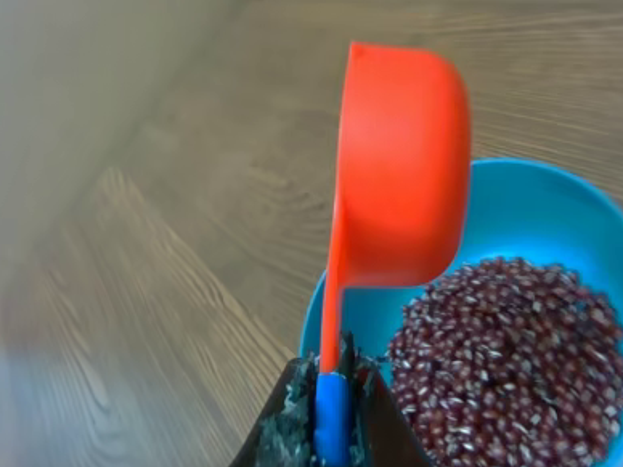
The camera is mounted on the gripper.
How far do I shift left or right to line up with the blue bowl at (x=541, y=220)? Measure in inches.
3.9 inches right, approximately.
How far is the scoop at (x=403, y=137) from the end effector fingertips? Measure in inches.
Roughly 1.9 inches.
what's the forward distance to the blue bowl from the fingertips along the tool axis
Measure in inches.
6.6 inches.
